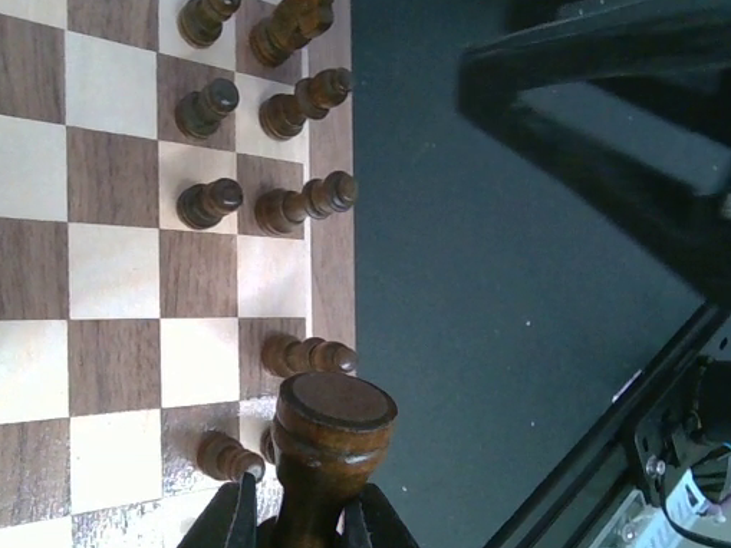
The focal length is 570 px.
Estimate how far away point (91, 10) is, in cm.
18.1
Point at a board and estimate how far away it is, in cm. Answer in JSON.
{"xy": [45, 339], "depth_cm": 17.2}
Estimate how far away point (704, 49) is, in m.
0.097
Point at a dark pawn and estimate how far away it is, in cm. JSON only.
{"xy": [201, 109], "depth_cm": 18.5}
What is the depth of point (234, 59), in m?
0.209
